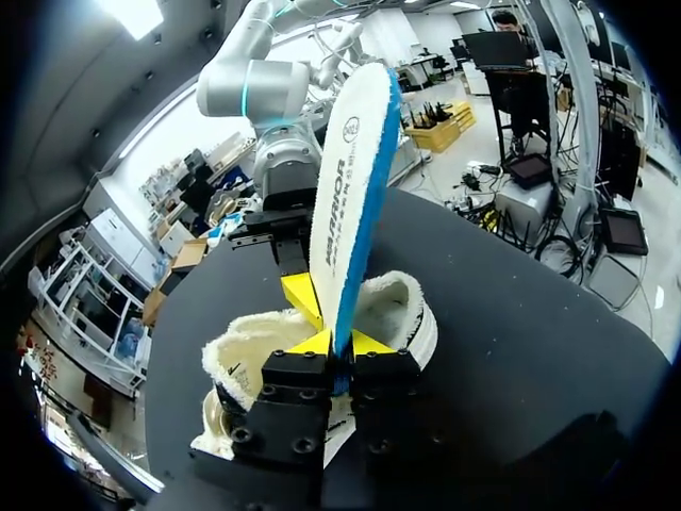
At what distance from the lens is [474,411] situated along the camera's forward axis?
0.106m

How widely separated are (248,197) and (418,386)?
1508 mm

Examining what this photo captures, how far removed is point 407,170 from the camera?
1.710 metres

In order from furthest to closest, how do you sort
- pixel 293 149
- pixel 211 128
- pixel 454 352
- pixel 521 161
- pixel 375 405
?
1. pixel 211 128
2. pixel 521 161
3. pixel 293 149
4. pixel 454 352
5. pixel 375 405

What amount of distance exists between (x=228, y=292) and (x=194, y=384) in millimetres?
180

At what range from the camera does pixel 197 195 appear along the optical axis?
271.0 cm

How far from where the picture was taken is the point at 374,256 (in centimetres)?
26.0

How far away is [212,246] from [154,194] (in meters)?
3.898

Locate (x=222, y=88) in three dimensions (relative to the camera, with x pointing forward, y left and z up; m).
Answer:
(0.210, 0.159, 0.214)

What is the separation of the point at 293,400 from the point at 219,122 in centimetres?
476.4

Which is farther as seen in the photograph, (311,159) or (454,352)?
(311,159)

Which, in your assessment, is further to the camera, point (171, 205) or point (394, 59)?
point (394, 59)

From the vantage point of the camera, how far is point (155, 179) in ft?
10.618

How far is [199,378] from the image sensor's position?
24.5 cm

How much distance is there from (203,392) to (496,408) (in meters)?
0.339

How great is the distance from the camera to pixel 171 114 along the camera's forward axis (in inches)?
110.16

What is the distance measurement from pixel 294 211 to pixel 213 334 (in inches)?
10.19

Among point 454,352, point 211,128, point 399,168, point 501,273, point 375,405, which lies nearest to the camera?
point 375,405

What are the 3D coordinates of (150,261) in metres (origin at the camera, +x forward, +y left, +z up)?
(2.996, 3.515, -0.213)

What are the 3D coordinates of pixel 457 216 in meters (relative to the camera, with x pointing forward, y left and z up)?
(0.239, -0.135, 0.039)

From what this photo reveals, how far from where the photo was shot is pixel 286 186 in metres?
0.200

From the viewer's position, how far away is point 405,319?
0.137 metres

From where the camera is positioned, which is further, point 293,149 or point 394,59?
point 394,59
